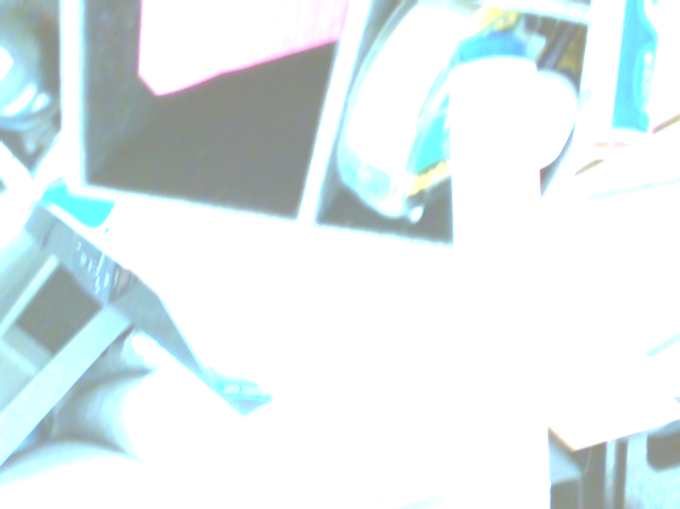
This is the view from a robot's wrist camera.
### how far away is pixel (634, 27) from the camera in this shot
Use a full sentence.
Measured from the camera, pixel (634, 27) is 0.175 m away.

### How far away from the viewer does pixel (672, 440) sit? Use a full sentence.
The picture puts pixel (672, 440) at a depth of 0.493 m.

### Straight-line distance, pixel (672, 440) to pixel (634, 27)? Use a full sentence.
distance from pixel (672, 440) to pixel (634, 27) is roughly 0.385 m

